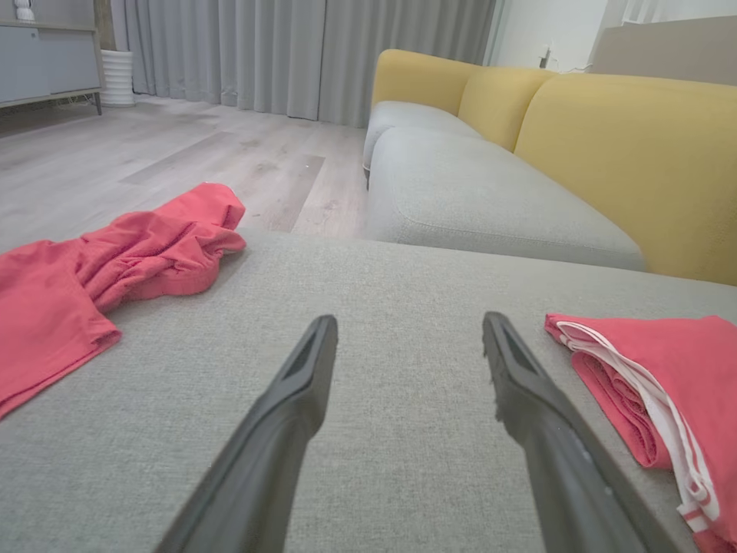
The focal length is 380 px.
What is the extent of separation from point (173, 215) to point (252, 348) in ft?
0.695

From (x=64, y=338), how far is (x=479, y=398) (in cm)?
29.1

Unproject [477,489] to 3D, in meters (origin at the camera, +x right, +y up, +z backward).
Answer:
(0.062, -0.123, -0.204)

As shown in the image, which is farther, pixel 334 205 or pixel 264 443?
pixel 334 205

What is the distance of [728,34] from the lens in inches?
36.83

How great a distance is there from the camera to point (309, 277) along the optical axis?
38.2 cm

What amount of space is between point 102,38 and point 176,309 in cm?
358.9

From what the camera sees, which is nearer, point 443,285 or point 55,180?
point 443,285

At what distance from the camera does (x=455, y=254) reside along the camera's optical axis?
49.2 centimetres

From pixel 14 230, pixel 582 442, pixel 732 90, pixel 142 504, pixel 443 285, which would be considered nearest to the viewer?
pixel 582 442

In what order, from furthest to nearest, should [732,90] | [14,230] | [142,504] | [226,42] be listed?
1. [226,42]
2. [14,230]
3. [732,90]
4. [142,504]

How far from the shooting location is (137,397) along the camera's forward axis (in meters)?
0.242

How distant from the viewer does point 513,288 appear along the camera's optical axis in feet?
1.316

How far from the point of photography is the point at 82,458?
0.206m

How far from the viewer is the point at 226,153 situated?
2.221 meters

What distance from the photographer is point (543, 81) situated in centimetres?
154.0

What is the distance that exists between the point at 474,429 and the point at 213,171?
1932 mm

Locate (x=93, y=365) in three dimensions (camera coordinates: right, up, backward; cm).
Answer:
(-18.2, -6.0, -26.1)

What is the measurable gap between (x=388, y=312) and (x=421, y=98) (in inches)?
111.12

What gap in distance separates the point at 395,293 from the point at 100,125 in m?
2.755

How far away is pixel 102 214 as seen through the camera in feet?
4.404

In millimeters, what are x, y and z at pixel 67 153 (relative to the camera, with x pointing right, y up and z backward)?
(-1389, 566, -1848)
